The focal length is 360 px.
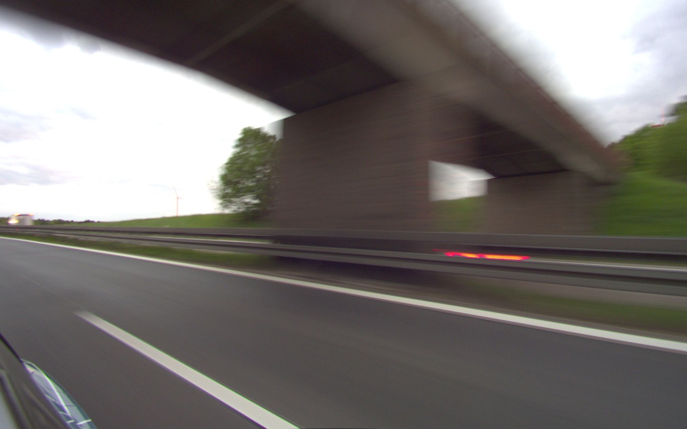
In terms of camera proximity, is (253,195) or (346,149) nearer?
(346,149)

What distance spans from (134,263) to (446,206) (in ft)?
33.2

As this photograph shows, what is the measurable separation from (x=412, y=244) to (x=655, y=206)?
66.9 ft

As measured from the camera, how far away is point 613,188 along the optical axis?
24.4 m

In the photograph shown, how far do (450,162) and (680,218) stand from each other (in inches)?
718

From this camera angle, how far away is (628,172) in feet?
84.8

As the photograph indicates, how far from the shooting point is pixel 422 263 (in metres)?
6.76

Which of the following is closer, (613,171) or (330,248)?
(330,248)

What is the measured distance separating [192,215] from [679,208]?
5312 centimetres

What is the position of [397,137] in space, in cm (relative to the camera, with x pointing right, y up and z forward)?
(134, 166, 803)

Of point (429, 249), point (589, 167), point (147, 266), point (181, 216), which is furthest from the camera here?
point (181, 216)

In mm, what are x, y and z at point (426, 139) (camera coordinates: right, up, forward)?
(1873, 1515, 7543)

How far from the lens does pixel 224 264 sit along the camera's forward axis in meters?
11.0

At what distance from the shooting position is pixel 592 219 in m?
17.5

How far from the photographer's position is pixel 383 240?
811 centimetres

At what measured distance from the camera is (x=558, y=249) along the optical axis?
759cm

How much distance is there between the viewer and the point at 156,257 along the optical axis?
1340cm

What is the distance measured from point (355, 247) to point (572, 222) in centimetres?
1530

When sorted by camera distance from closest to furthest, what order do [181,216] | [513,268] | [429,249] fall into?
1. [513,268]
2. [429,249]
3. [181,216]

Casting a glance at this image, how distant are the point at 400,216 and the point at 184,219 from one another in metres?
50.1

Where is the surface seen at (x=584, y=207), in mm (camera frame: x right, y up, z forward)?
(12230, 300, 17693)

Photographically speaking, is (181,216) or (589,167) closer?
(589,167)

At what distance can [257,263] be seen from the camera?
428 inches
